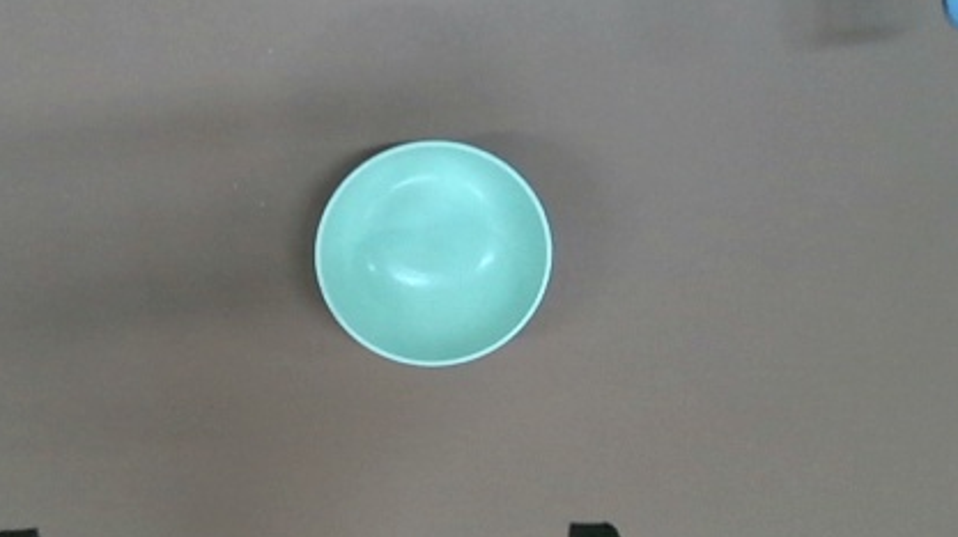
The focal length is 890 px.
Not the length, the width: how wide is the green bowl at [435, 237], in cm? About 13.6 cm.
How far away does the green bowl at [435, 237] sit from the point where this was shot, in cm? About 54.6 cm.
